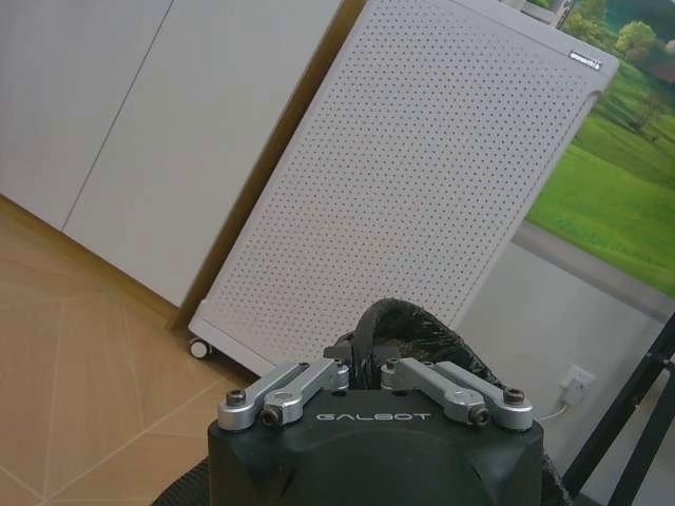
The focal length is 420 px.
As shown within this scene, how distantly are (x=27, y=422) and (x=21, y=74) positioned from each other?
99.3 cm

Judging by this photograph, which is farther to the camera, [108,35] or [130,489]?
[108,35]

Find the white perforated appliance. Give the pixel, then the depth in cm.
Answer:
(422, 179), 93.1 cm

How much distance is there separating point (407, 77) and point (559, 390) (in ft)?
3.708

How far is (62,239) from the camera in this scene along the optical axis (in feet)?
3.926

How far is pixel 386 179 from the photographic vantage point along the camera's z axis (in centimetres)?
94.4

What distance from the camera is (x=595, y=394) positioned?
137.3 centimetres

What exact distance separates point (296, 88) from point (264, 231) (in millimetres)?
359

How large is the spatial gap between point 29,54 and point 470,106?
3.849 ft

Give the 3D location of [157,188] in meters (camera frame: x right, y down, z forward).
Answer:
(-0.468, -0.185, 1.074)

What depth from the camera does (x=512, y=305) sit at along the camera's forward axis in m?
1.411

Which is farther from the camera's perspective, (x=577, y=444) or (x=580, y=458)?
(x=577, y=444)

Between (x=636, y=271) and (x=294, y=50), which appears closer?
(x=294, y=50)

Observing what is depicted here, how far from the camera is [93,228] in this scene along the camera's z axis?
43.72 inches

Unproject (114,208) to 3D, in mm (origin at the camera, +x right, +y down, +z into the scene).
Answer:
(-594, -137, 1098)

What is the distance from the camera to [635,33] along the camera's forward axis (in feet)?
4.341

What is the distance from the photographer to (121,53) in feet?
3.542

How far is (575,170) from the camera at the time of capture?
4.476ft
